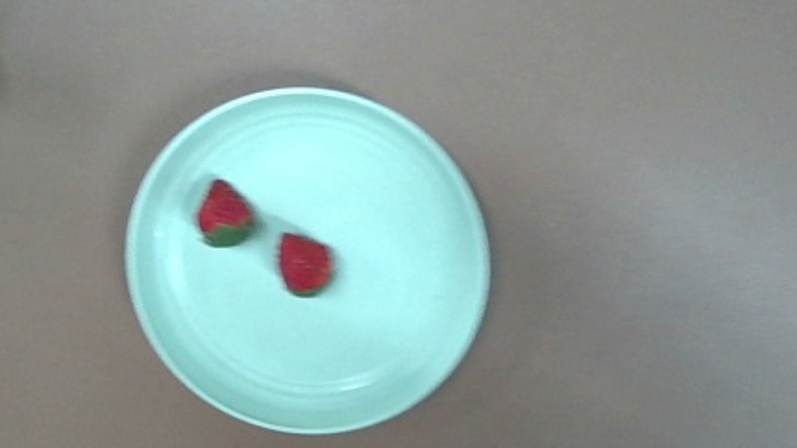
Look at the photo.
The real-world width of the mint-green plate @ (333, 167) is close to 0.200 m.
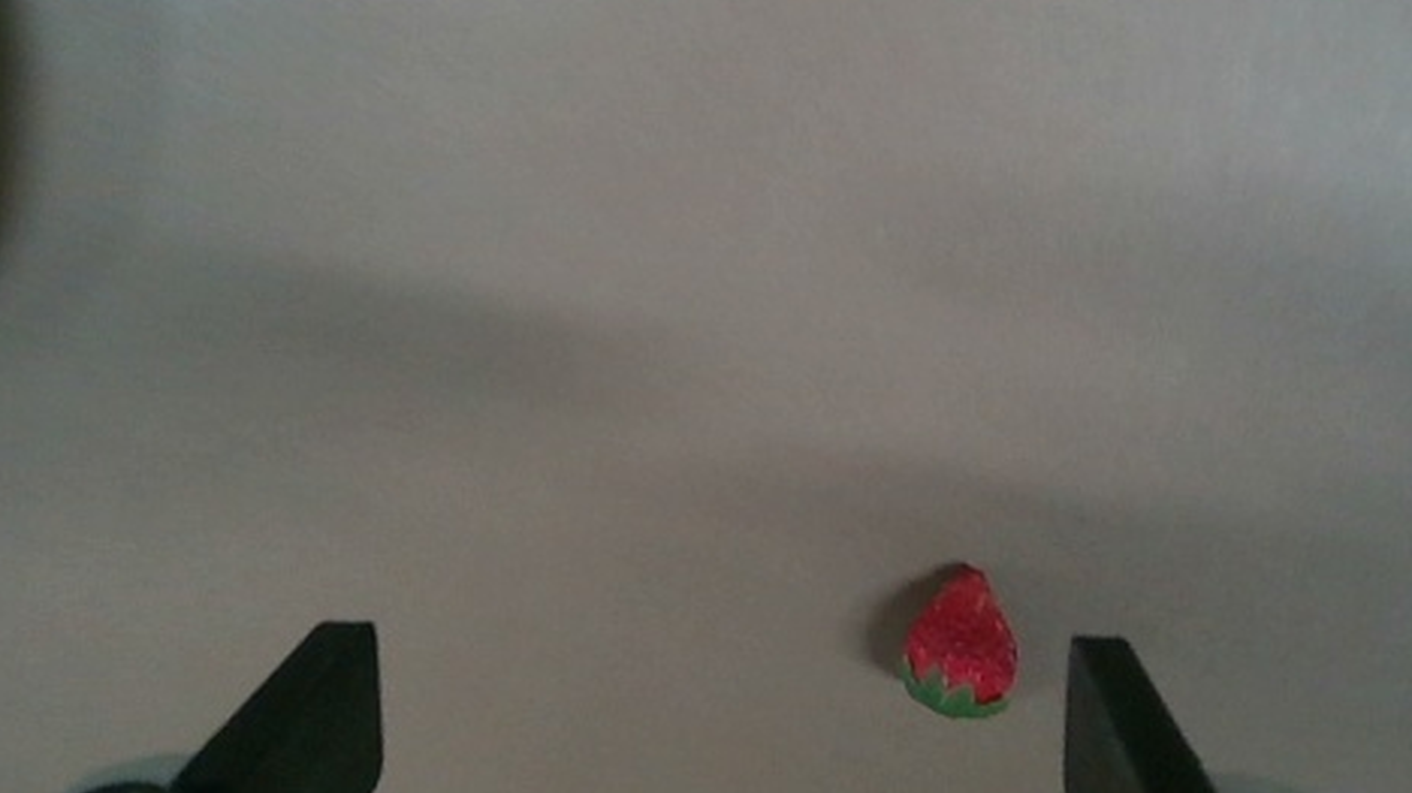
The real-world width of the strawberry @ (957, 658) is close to 0.027 m.
